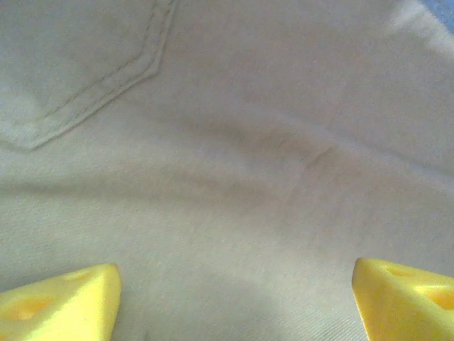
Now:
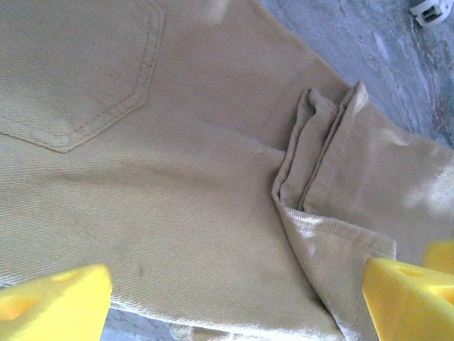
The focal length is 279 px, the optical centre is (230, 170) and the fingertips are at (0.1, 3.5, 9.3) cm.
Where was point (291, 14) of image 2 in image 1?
out of view
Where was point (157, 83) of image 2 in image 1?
[178, 40]
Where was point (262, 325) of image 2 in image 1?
out of view
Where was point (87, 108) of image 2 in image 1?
[68, 77]
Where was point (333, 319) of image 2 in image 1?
out of view
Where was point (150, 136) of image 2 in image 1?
[163, 123]
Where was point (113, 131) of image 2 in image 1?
[107, 115]
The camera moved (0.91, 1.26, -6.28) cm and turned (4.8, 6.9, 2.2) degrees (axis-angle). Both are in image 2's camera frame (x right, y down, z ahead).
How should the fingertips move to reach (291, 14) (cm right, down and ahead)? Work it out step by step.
In image 1: out of view, so can't triangulate
Estimated depth ≈ 25.0 cm
Right of the camera = (x − centre x) × depth / focal length = (291 − 230) × 25.0 / 279 = 5.5 cm
Down from the camera = (y − centre y) × depth / focal length = (14 − 170) × 25.0 / 279 = -14.0 cm
From the fingertips = (right, down, depth) − fingertips = (5.5, -14.0, 25.0) − (0.1, 3.5, 9.3) = (5.4, -17.5, 15.7) cm
Between the fingers? no
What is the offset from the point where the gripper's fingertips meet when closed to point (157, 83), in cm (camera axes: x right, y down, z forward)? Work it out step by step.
In image 1: (178, 40)
Lens distortion: small
Corrected for the turn = (178, 40) rotated by (-4.8, -6.9, -2.2) degrees = (140, 67)
Parallax in x = 140 − 157 = -17 px
Pixels from centre = 140 − 230 = -90 px
Depth = (focal length × move right − pixels from centre × move ahead) / parallax = (279 × 0.91 − (-90) × (-6.28)) / (-17) = (253.89 − 565.2) / (-17) = -311.31 / (-17) = 18.3 cm
Right of the camera = (x − centre x) × depth / focal length = (157 − 230) × 18.3 / 279 = -4.8 cm
Down from the camera = (y − centre y) × depth / focal length = (83 − 170) × 18.3 / 279 = -5.7 cm
From the fingertips = (right, down, depth) − fingertips = (-4.8, -5.7, 18.3) − (0.1, 3.5, 9.3) = (-4.9, -9.2, 9.0) cm
Between the fingers? no
